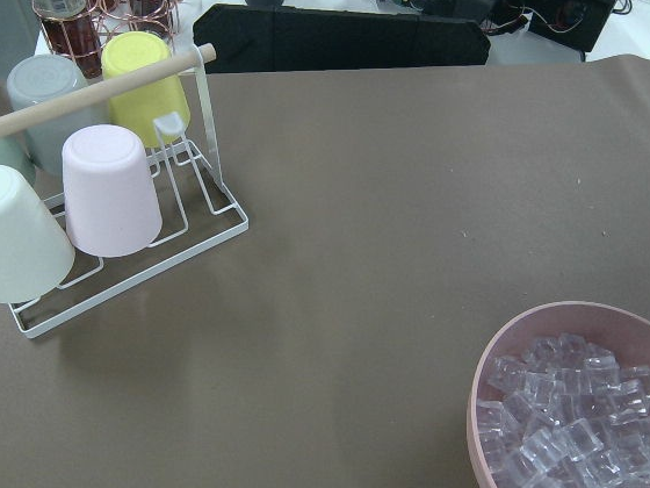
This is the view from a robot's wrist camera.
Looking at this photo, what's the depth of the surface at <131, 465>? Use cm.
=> 42.4
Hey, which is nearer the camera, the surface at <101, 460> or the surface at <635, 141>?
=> surface at <101, 460>
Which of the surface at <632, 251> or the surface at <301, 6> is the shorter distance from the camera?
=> surface at <632, 251>
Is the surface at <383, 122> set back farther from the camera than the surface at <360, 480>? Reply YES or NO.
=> YES.
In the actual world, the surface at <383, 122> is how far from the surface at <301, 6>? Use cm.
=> 40.2
